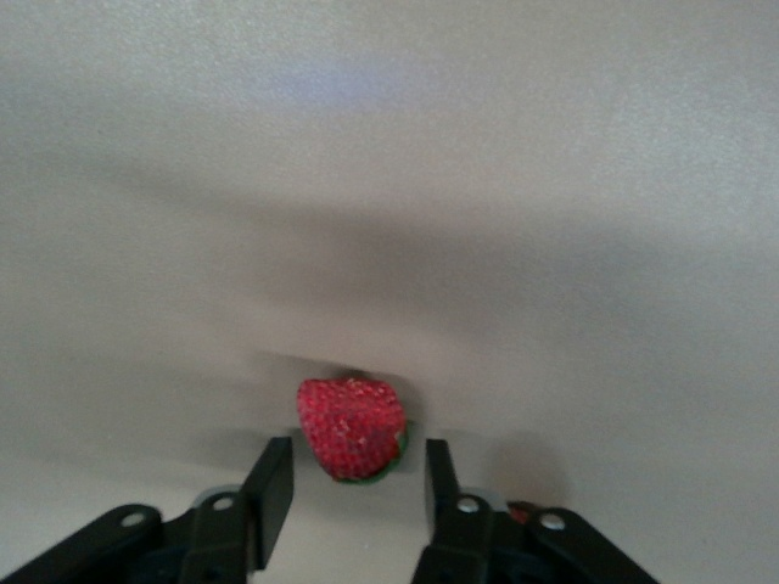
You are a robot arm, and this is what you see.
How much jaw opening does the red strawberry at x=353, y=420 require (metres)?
0.031 m wide.
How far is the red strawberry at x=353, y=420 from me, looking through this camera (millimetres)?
Roughly 139 mm from the viewpoint.
